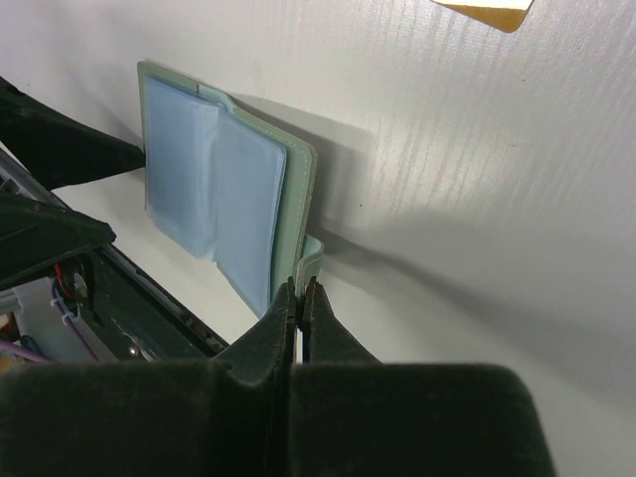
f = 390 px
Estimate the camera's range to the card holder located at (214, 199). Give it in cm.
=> ~21.8 centimetres
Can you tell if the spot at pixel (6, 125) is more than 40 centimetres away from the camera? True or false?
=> False
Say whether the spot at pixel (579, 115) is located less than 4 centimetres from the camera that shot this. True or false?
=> False
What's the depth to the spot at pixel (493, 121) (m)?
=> ~0.126 metres
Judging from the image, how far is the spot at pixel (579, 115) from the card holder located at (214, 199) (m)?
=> ~0.172 metres
